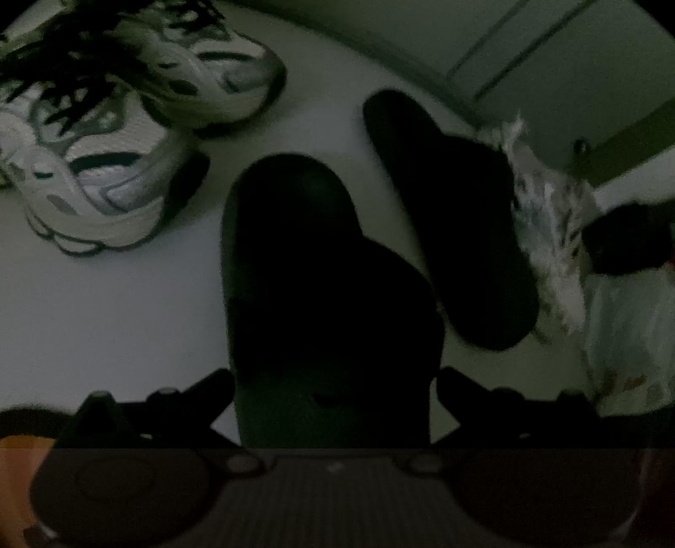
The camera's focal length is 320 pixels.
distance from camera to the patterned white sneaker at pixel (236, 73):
17.0 centimeters
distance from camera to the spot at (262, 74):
18.1 centimeters
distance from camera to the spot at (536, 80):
28.4 centimeters
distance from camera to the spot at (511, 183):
24.1 centimeters
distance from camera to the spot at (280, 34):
29.5 centimeters
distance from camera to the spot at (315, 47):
31.2 centimeters
